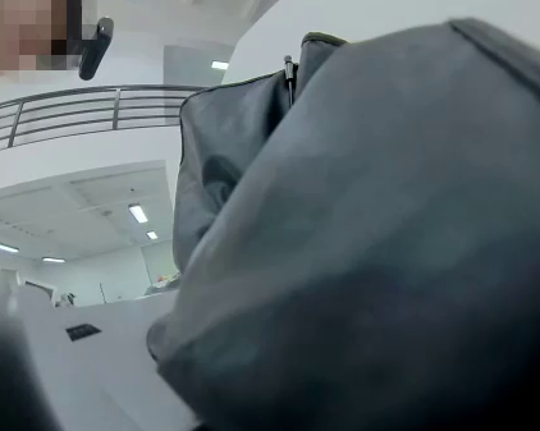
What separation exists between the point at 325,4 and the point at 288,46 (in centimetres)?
51.5

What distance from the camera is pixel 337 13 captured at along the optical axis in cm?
87.4

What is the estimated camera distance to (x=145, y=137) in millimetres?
2065

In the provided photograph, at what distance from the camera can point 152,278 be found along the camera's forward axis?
5881 millimetres

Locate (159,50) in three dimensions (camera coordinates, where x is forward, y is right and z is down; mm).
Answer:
(2647, -2218, -2894)

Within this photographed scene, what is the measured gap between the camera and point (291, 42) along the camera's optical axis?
4.336 feet

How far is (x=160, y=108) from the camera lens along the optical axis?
2449mm

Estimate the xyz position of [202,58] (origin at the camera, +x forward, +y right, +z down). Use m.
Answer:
(3.428, -1.654, -3.383)

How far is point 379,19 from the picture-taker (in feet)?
2.228

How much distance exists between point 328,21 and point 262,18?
3.755 ft

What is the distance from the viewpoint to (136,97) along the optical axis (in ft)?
7.463

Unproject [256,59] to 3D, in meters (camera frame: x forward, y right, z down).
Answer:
(1.821, -0.226, -1.783)

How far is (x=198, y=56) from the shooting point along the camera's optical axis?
3363mm

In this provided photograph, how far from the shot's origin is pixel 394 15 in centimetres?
59.8
